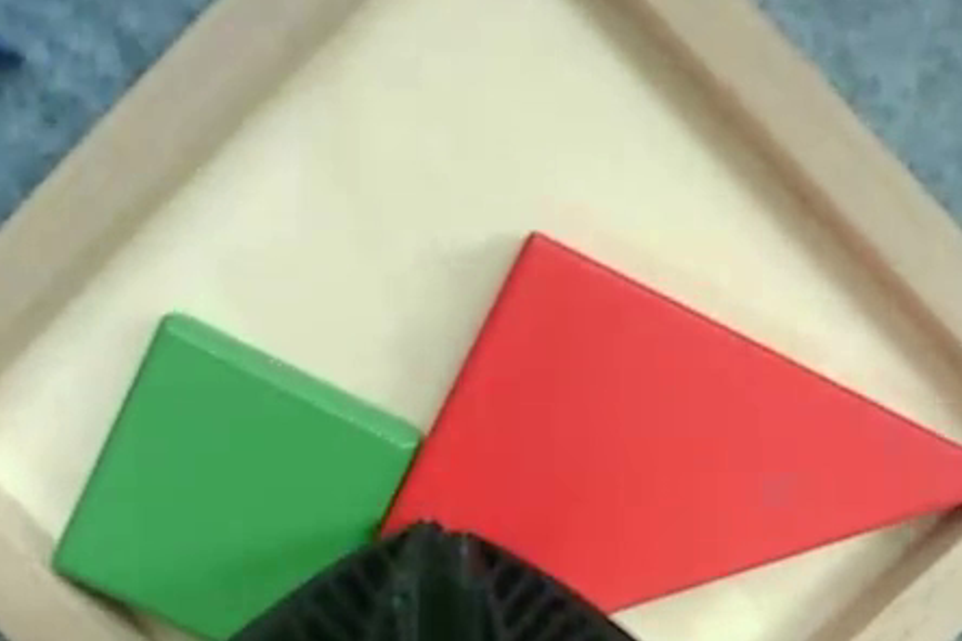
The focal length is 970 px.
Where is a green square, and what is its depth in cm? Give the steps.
Location: (237, 509)
Opposite edges: (175, 625), (296, 368)
Size in pixels = sqrt((296 - 175)**2 + (625 - 368)**2) = 284 px
Real size ~ 3.6 cm
Depth = focal length * real size / size in pixels = 970 * 3.6 / 284 = 12.3 cm
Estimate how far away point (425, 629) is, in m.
0.110
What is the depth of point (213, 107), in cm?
11.9
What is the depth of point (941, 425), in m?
0.129
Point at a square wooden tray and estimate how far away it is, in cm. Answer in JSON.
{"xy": [185, 133], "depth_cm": 11.9}
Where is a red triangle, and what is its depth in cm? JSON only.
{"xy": [659, 445], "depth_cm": 12.2}
